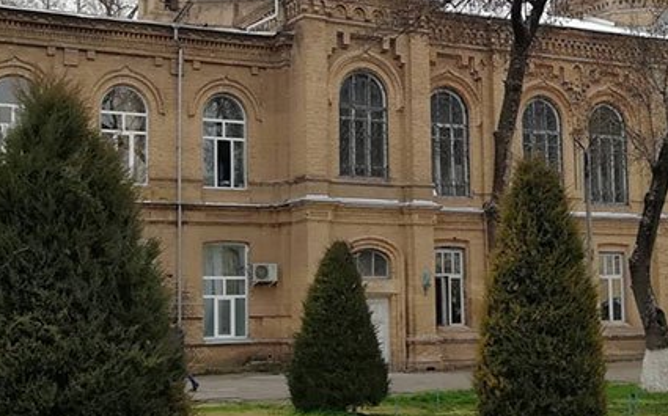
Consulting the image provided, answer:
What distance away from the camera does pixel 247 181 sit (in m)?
29.7

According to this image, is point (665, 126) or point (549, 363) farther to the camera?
point (665, 126)

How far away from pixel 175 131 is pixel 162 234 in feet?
9.05

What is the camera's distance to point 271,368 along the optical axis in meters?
28.9

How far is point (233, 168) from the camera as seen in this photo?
29.8 meters

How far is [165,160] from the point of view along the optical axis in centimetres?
2887

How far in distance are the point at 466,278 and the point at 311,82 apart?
23.9 feet

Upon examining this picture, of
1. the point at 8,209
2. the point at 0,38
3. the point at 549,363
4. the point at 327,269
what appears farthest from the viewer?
the point at 0,38

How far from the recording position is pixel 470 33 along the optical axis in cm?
3129

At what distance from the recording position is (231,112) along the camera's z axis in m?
30.0

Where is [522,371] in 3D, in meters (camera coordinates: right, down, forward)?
(2.59, 2.24, 15.46)

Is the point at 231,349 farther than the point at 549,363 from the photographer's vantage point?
Yes

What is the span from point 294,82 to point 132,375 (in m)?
20.3

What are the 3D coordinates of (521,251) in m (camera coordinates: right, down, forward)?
(2.62, 0.62, 15.77)

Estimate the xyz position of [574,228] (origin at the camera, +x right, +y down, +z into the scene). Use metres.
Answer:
(3.35, 0.28, 15.71)

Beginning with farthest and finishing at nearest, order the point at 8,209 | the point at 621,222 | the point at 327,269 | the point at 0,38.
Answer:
1. the point at 621,222
2. the point at 0,38
3. the point at 327,269
4. the point at 8,209

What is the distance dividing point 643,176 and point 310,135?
39.5ft

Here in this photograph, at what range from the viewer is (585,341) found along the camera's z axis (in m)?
15.4

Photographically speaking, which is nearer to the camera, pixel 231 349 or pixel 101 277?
pixel 101 277

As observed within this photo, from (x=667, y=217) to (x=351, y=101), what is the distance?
11.5 m

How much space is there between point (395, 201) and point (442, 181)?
7.95 ft

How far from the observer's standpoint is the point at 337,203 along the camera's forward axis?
28.8 m

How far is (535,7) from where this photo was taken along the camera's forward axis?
21.5 meters
